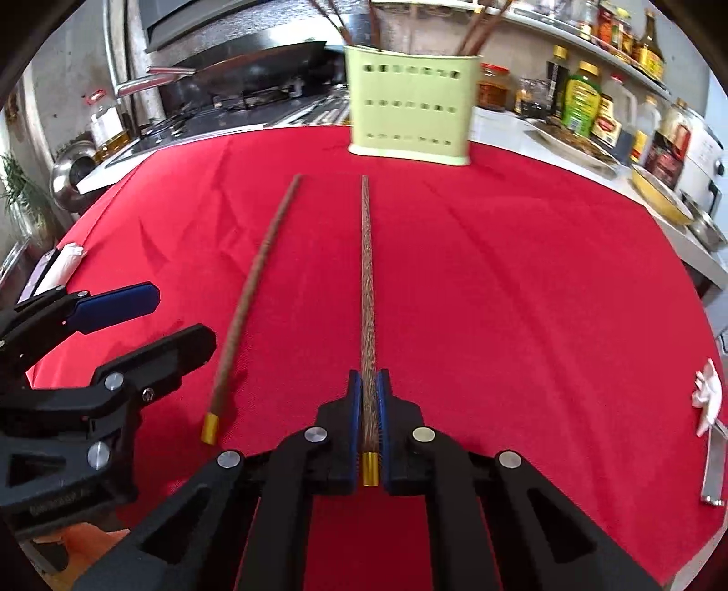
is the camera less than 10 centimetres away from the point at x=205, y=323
Nope.

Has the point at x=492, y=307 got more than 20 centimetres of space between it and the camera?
Nope.

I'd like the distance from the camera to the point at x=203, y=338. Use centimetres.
Approx. 9.9 centimetres.

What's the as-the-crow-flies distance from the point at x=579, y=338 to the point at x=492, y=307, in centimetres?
Approx. 6.8 centimetres.

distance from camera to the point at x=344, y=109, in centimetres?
Approx. 45.3 centimetres.

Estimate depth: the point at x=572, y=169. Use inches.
Approx. 12.7 inches.

